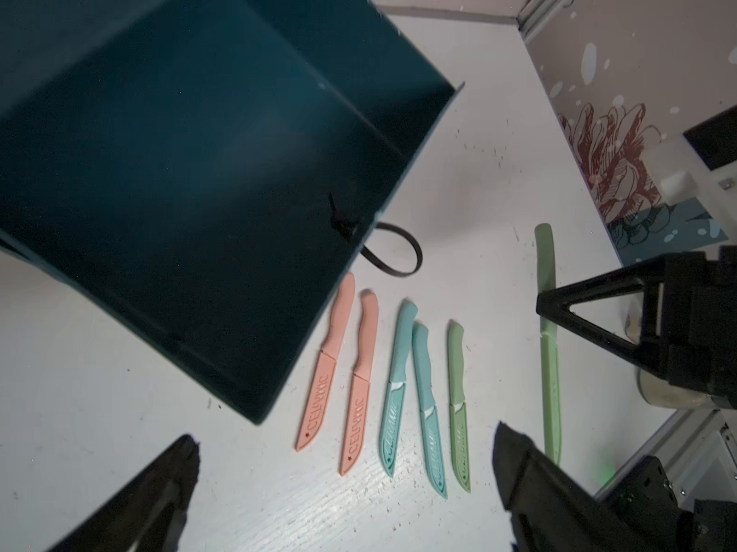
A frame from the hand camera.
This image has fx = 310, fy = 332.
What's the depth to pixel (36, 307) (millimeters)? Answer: 232
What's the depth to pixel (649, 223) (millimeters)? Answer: 612
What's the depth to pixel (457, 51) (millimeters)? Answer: 535
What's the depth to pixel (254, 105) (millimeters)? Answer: 179
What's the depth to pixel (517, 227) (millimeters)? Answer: 496
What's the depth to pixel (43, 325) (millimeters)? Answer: 231
